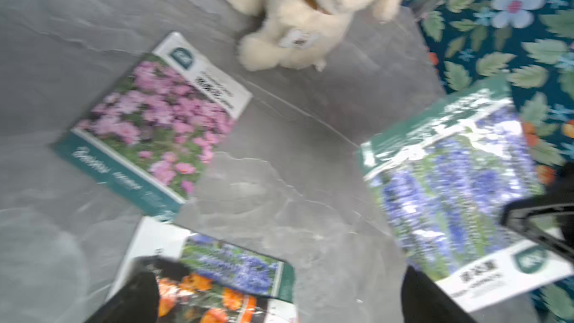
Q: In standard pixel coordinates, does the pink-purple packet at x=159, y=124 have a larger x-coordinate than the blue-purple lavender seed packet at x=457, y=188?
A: no
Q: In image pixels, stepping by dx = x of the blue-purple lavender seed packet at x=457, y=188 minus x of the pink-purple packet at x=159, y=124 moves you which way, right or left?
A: right
